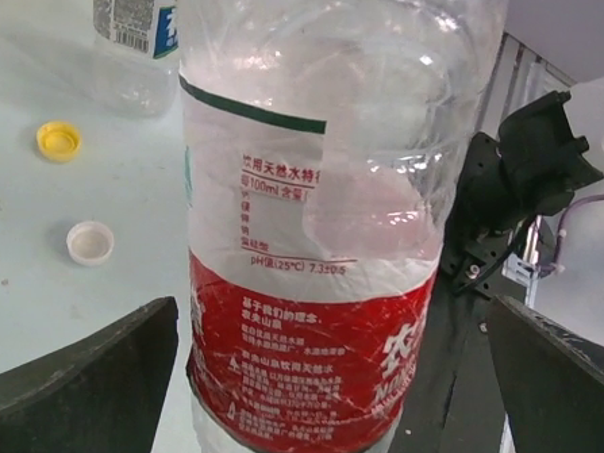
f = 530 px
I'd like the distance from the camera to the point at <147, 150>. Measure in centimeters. 45.2 centimeters
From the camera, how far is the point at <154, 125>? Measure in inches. 18.3 inches
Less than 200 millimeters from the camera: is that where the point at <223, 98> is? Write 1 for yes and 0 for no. 1
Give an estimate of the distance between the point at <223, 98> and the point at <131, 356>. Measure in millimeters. 62 millimeters
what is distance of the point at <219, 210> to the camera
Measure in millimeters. 99 millimeters
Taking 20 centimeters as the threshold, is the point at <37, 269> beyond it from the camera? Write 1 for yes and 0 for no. 1
